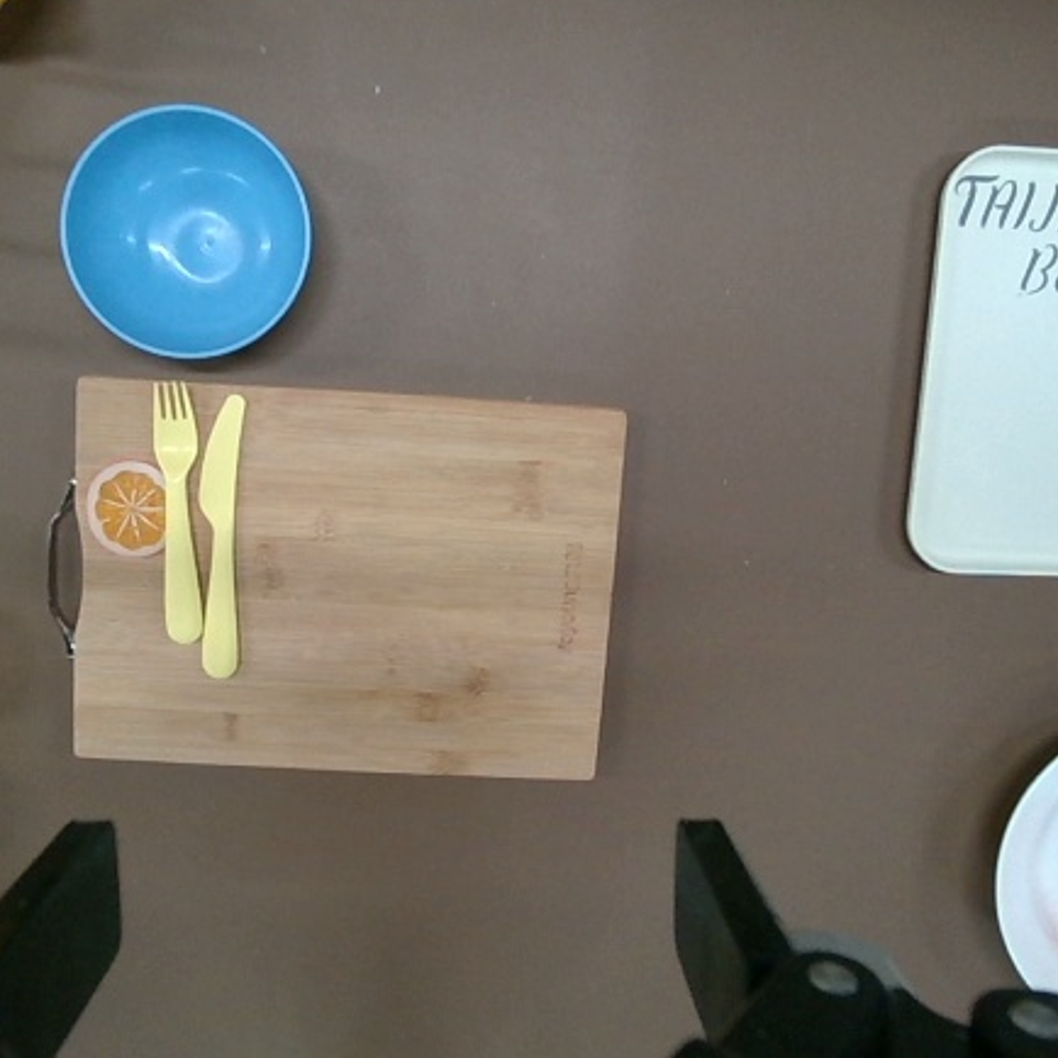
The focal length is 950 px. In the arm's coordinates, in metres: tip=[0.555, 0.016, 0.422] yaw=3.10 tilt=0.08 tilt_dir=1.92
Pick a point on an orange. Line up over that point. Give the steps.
Orange: pixel (123, 508)
Spot straight below the gripper: (420, 473)
Offset right in the image ≈ -0.179 m
Offset up in the image ≈ -0.016 m
Image right, in the arm's axes = (cos(yaw), sin(yaw)) = (cos(3.10), sin(3.10)) = (-0.999, 0.042)
Image up, in the arm's axes = (-sin(yaw), cos(yaw)) = (-0.042, -0.999)
Move = offset right × image right + offset up × image up = -0.179 × (-0.999, 0.042) + (-0.016) × (-0.042, -0.999) = (0.179, 0.008) m
New position = tip + move = (0.555, 0.016) + (0.179, 0.008) = (0.734, 0.024) m
Length of the move = √(0.179² + 0.008²) = 0.179 m
Lined up before the move (within 0.02 m)? 0.179 ≥ 0.02, so no
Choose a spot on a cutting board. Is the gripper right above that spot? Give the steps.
Cutting board: pixel (427, 539)
Spot straight below the gripper: (420, 473)
Offset right in the image ≈ 0.004 m
Offset up in the image ≈ -0.041 m
Image right, in the arm's axes = (cos(yaw), sin(yaw)) = (cos(3.10), sin(3.10)) = (-0.999, 0.042)
Image up, in the arm's axes = (-sin(yaw), cos(yaw)) = (-0.042, -0.999)
Move = offset right × image right + offset up × image up = 0.004 × (-0.999, 0.042) + (-0.041) × (-0.042, -0.999) = (-0.002, 0.041) m
New position = tip + move = (0.555, 0.016) + (-0.002, 0.041) = (0.553, 0.057) m
Length of the move = √((-0.002)² + 0.041²) = 0.041 m
Lined up (within 0.02 m)? 0.041 ≥ 0.02, so no
